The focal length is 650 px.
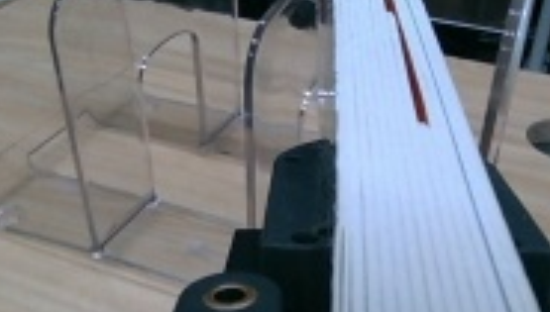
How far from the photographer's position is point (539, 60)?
5.689 feet

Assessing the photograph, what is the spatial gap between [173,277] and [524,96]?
0.875 feet

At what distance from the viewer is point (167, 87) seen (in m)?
0.45

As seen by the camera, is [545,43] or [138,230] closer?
[138,230]

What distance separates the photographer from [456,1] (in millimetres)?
307

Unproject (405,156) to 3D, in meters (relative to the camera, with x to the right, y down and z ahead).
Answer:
(0.017, 0.000, 0.083)

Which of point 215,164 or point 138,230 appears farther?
point 215,164

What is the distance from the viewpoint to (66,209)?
0.34 metres

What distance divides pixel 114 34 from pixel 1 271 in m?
0.12

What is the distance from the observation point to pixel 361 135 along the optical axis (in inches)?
3.44

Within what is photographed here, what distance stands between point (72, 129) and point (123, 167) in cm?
4.3

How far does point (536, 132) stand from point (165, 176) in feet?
0.74

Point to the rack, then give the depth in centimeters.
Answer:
[84,90], 26.4 centimeters

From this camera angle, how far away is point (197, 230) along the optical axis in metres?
0.32

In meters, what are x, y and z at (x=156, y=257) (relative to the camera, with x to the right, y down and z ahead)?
(-0.054, 0.047, 0.301)

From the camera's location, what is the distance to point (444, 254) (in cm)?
6.8

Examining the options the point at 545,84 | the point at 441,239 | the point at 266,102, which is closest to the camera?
the point at 441,239

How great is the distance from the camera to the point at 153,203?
0.33 metres
